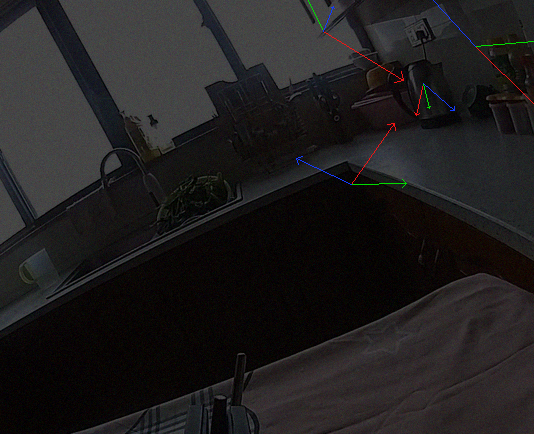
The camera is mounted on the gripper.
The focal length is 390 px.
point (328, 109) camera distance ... 4.9ft
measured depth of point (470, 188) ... 2.0ft
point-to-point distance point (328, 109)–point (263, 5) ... 2.4ft
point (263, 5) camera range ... 5.8ft
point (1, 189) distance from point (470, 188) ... 7.1ft
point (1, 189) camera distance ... 5.9ft
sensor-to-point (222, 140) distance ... 5.5ft
